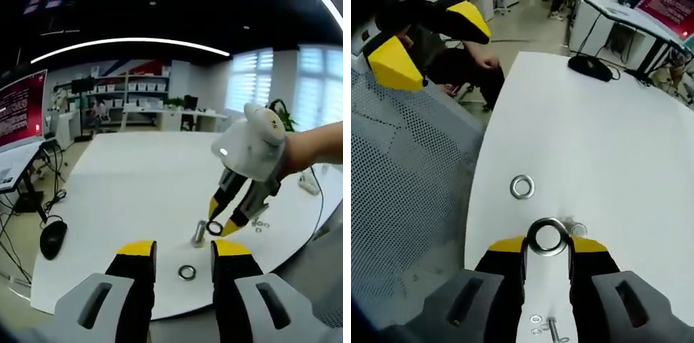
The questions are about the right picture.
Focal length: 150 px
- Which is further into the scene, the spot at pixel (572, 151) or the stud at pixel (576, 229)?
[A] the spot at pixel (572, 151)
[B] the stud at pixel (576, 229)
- [A]
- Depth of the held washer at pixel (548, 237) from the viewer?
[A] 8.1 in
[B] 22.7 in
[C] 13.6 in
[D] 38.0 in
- [A]
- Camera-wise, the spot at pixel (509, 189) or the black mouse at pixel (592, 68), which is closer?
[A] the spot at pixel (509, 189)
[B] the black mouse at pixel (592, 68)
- [A]
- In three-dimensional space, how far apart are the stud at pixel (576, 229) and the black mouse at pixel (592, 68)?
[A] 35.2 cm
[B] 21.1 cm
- [A]
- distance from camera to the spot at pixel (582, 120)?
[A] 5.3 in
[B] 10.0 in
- [B]
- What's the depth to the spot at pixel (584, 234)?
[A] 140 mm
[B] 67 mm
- [A]
